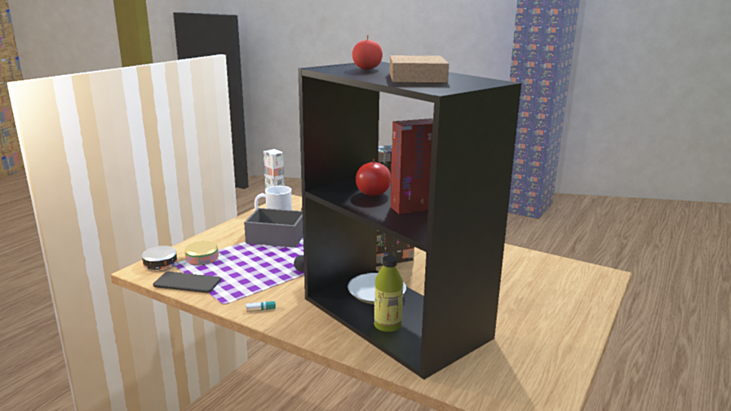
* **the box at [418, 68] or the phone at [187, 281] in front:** the box
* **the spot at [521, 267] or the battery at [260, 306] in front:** the battery at [260, 306]
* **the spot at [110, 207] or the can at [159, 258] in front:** the can at [159, 258]
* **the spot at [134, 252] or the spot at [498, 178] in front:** the spot at [498, 178]
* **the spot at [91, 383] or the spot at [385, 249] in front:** the spot at [385, 249]
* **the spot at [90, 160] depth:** 1.6 m
